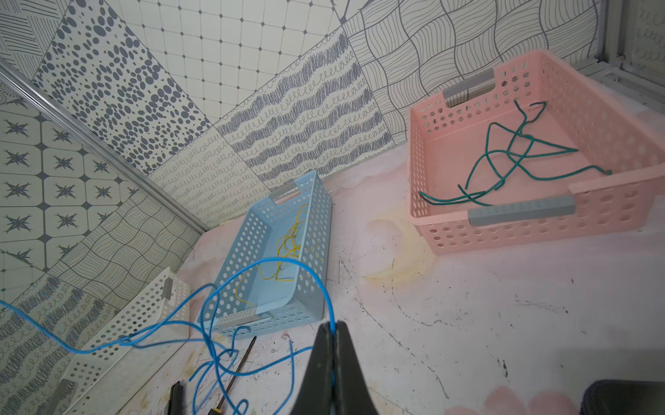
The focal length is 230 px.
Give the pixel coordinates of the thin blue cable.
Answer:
[281,259]

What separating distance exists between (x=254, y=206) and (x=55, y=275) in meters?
0.53

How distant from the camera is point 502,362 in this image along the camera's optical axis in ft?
0.71

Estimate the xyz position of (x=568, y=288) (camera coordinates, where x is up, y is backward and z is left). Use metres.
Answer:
(-0.077, -0.224, -0.231)

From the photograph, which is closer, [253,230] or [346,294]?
[346,294]

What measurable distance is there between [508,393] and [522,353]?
1.37 inches

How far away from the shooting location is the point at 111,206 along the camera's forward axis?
729mm

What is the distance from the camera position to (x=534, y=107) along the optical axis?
39.4cm

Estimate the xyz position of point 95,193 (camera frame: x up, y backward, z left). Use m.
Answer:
(0.025, -0.705, 0.711)

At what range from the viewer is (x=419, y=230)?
288mm

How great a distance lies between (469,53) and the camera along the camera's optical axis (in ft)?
1.48

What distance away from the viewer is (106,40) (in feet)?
1.77

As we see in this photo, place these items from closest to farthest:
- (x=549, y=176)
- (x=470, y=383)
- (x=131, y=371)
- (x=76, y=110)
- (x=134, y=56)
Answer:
(x=470, y=383), (x=549, y=176), (x=131, y=371), (x=134, y=56), (x=76, y=110)

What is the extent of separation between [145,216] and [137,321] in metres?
0.33

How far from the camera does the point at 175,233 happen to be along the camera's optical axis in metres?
0.87

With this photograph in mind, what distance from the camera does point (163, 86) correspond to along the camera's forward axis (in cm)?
59.1

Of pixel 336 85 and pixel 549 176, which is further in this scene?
pixel 336 85

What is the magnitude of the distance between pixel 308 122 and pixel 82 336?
0.78 m
